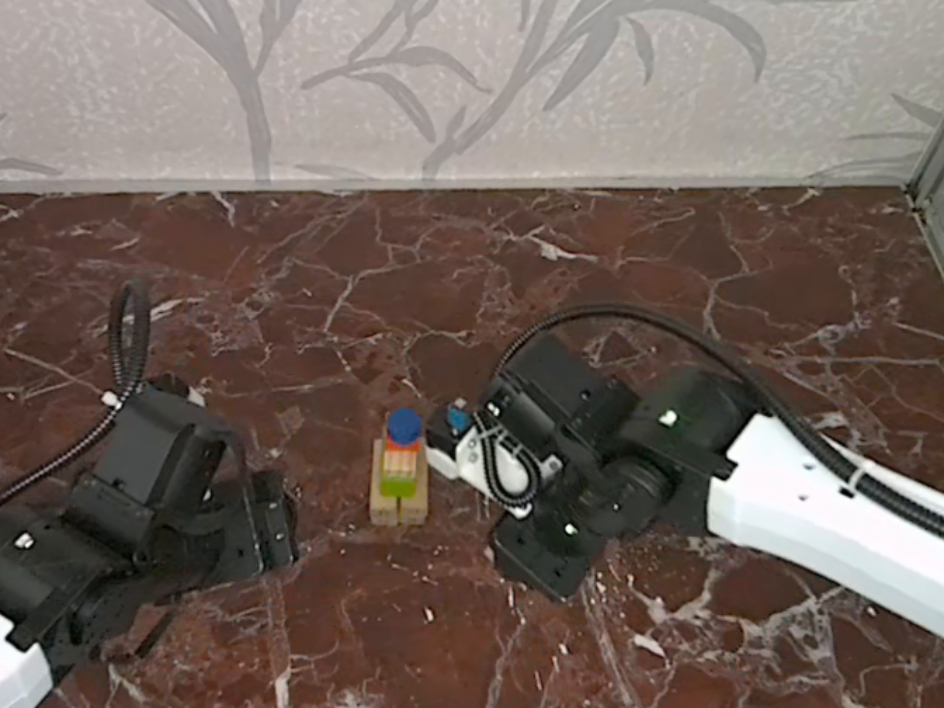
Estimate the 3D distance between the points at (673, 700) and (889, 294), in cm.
53.3
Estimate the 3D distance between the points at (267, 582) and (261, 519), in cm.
24.7
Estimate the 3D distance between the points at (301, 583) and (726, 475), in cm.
50.3
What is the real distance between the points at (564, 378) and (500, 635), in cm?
37.2
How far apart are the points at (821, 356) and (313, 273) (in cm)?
55.2
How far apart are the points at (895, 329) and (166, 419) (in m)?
0.857
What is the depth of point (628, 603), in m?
0.917
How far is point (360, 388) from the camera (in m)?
1.065
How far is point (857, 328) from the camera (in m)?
1.114
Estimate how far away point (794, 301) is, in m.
1.144
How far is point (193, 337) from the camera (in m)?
1.110
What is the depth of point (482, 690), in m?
0.868
